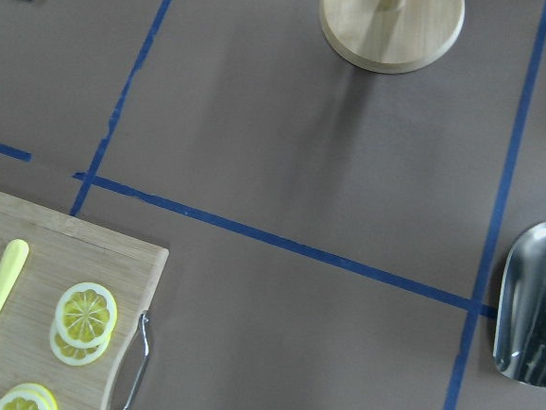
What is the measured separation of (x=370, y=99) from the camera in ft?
1.471

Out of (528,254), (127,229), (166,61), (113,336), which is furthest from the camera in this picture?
(166,61)

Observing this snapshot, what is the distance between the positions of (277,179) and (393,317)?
173 mm

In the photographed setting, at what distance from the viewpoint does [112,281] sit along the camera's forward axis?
423 millimetres

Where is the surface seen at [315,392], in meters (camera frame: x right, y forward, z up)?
(0.039, 0.399, -0.170)

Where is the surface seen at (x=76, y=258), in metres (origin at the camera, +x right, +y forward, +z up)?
(-0.193, 0.431, -0.052)

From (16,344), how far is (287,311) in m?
0.259

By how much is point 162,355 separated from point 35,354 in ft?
0.389

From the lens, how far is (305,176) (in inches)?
17.29

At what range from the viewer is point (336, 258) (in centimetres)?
42.0

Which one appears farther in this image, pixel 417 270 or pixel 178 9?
pixel 178 9

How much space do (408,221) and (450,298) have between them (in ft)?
0.260

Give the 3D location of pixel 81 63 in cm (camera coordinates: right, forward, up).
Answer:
(-21.4, 48.9, 15.9)

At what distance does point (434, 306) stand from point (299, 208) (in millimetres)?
155

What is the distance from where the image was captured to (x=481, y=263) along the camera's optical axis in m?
0.406

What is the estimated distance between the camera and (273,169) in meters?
0.444

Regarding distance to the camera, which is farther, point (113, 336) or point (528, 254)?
point (113, 336)

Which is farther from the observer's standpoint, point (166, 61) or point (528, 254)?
point (166, 61)

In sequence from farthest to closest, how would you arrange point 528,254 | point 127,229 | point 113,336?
1. point 127,229
2. point 113,336
3. point 528,254

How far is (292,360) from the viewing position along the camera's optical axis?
15.99 inches

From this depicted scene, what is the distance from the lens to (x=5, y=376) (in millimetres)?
414

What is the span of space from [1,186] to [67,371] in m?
0.210

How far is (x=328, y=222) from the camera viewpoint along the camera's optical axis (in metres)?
0.428
